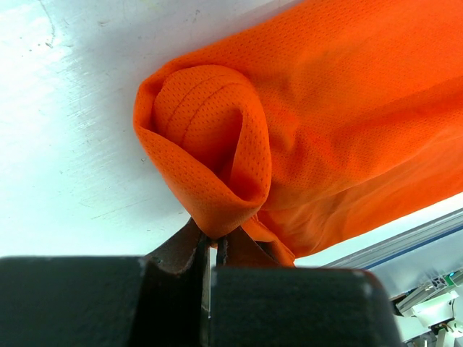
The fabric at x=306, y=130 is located 6 centimeters from the end effector's fingertips.
